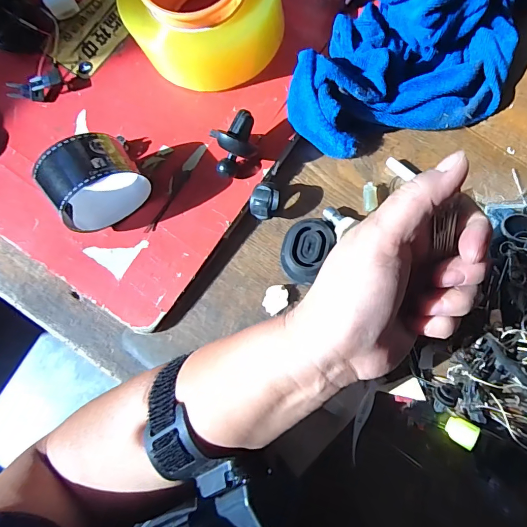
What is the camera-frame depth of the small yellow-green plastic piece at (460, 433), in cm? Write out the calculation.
Edge pixels: (445, 422), (477, 441)
Real size across the line of sight ≈ 2.5 cm
Size in the image = √((477 - 445)² + (441 - 422)²) = 37 px
Focal length ≈ 390 px
Distance = focal length × real size / size in the image = 390 × 2.5 / 37 = 26.4 cm
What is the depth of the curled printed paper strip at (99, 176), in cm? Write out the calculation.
Edge pixels: (64, 139), (120, 222)
Real size across the line of sight ≈ 7.2 cm
Size in the image = √((120 - 64)² + (222 - 139)²) = 100 px
Distance = focal length × real size / size in the image = 390 × 7.2 / 100 = 28.1 cm
